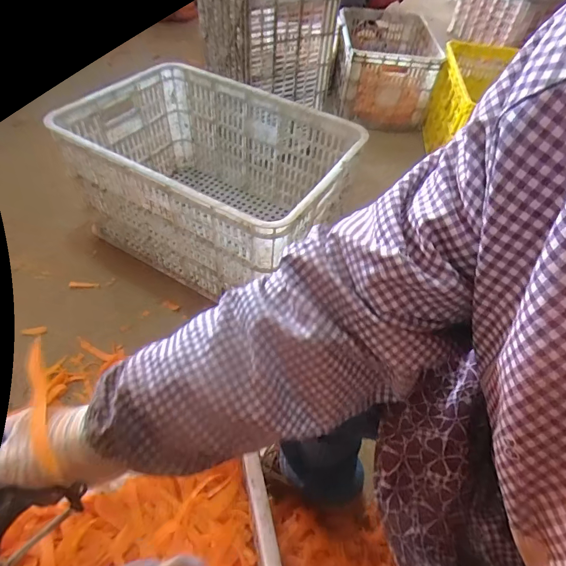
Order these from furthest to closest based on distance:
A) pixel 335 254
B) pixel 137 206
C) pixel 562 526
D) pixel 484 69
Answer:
pixel 484 69
pixel 137 206
pixel 335 254
pixel 562 526

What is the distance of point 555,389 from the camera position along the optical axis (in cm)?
16.7

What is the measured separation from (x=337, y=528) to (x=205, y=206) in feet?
1.860

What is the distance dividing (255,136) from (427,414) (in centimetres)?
82.0

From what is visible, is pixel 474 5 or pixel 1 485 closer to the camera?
pixel 1 485

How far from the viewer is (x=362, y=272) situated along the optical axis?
0.798 feet

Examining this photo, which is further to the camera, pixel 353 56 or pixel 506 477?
pixel 353 56

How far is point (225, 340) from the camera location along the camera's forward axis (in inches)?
10.63

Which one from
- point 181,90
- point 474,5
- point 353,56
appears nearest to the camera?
point 181,90

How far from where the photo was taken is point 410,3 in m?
1.419

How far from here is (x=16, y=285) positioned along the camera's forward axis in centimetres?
83.2

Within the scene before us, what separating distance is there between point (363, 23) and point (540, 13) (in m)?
0.923

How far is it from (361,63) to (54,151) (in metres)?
0.854

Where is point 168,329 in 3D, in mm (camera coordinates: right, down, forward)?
(-247, 101, 829)

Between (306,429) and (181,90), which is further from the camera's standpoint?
(181,90)

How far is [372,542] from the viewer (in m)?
0.597

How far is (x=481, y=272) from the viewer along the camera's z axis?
20.0 cm

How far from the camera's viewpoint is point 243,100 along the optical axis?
35.19 inches

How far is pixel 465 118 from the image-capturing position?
3.369 feet

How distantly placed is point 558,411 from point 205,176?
1.058 meters

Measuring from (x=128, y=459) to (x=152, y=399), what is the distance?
43mm

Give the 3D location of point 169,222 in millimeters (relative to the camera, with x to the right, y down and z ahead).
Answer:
(-228, -122, 772)

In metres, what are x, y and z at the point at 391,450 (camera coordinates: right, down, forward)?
(0.088, 0.135, 0.309)
